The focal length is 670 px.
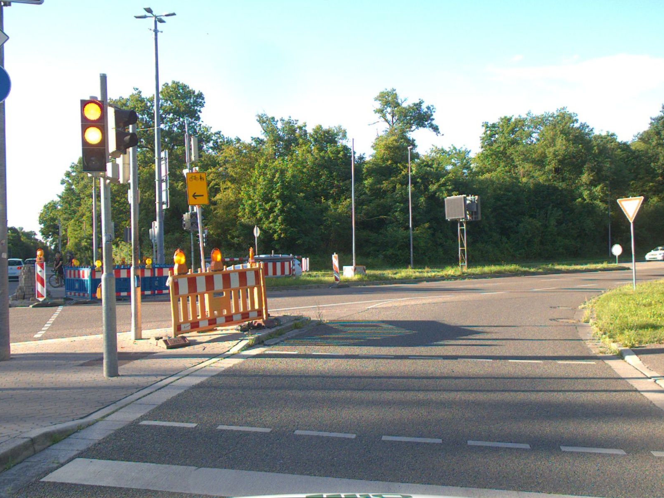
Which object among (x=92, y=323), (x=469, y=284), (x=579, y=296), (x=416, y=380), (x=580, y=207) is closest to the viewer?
(x=416, y=380)

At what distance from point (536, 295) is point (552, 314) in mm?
6344

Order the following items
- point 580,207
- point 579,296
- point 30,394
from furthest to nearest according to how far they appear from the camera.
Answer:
point 580,207, point 579,296, point 30,394

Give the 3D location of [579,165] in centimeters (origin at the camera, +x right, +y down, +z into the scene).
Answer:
(2859, -915, 7764)

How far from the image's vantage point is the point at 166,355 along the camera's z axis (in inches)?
382

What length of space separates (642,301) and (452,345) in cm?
824

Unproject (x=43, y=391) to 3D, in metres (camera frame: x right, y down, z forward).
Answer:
(-3.16, 1.48, 7.32)

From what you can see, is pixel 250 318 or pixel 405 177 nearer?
pixel 250 318

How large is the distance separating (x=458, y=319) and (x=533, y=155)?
65.6 meters

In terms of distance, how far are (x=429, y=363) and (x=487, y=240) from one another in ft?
202

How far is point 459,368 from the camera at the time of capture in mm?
8698

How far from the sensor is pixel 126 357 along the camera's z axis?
9655 millimetres

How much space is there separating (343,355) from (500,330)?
4.17 metres

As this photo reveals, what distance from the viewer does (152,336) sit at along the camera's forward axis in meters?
11.6

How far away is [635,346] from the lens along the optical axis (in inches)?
392

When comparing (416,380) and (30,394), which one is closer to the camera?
(30,394)

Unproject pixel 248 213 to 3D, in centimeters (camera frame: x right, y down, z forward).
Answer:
(-709, -291, 5706)

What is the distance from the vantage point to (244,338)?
10.7 meters

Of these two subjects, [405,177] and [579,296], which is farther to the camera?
[405,177]

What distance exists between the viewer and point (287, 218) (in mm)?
55231

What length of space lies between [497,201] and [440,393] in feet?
221

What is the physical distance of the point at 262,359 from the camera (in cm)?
924

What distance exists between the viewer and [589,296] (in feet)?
68.4
